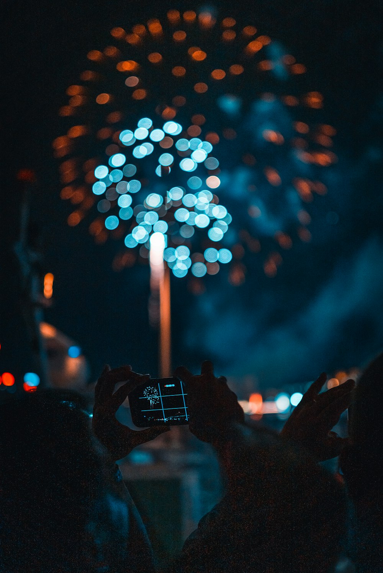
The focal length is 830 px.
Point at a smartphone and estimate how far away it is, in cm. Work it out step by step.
Pixel: (159, 403)
Edges: (130, 407), (185, 400)
Span in the image = √((185 − 130)² + (407 − 400)²) = 55 px
Actual span ≈ 10.5 cm
Depth = focal length × actual span ÷ span in the image = 830 × 10.5 ÷ 55 = 158.5 cm
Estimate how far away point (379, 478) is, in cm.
134.6
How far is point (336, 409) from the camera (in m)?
1.39
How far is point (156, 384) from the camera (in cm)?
154.9
